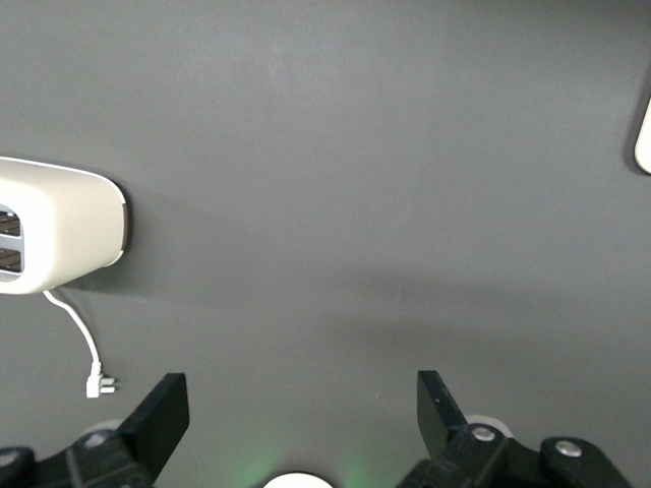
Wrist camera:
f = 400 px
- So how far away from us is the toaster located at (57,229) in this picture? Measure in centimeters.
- 43.4 centimeters.
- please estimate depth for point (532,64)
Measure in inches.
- 19.5 inches.
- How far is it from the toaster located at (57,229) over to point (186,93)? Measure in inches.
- 9.4 inches.
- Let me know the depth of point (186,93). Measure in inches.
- 20.9 inches.
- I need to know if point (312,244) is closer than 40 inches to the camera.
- Yep.
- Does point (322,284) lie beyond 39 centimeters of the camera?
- Yep.
